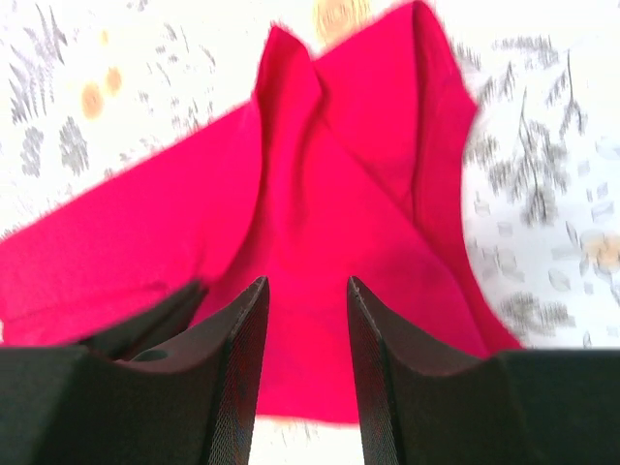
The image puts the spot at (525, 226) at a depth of 18 cm.
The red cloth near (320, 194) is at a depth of 23 cm.
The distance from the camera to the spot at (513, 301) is 19 cm.
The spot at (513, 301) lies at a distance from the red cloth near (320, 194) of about 12 cm.
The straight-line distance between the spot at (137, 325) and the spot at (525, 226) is 21 cm.
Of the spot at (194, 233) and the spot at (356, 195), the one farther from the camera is the spot at (194, 233).
